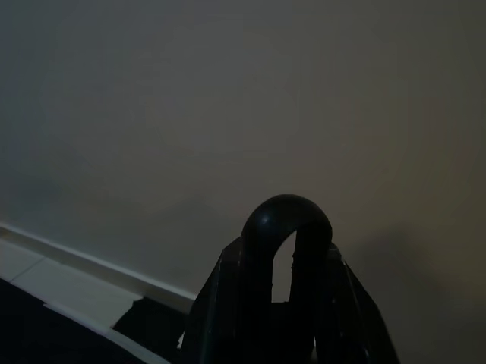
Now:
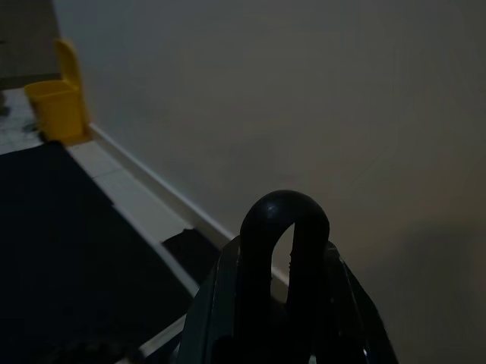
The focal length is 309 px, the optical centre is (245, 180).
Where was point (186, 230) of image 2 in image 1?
[136, 301]
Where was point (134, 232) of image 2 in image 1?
[77, 327]
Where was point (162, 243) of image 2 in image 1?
[114, 328]
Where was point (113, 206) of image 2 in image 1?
[45, 305]
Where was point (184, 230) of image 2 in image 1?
[134, 302]
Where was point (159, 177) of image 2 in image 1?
[90, 256]
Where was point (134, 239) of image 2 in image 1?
[80, 335]
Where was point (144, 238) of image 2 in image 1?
[92, 329]
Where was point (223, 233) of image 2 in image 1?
[176, 294]
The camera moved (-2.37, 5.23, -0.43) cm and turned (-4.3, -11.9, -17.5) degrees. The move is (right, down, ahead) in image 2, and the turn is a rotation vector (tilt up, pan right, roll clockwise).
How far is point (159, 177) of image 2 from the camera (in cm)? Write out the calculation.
Same point in image 1: (90, 256)
Lens distortion: small
With the camera's turn undone = (90, 256) rotated by (4.3, 11.9, 17.5) degrees = (153, 191)
Parallax in y = 191 − 177 = 14 px
Pixels from centre = 191 − 180 = 11 px
Depth = (focal length × move down − pixels from centre × move ahead) / parallax = (309 × 5.23 − 11 × (-0.43)) / 14 = (1616.07 − (-4.73)) / 14 = 1620.8 / 14 = 115.8 cm
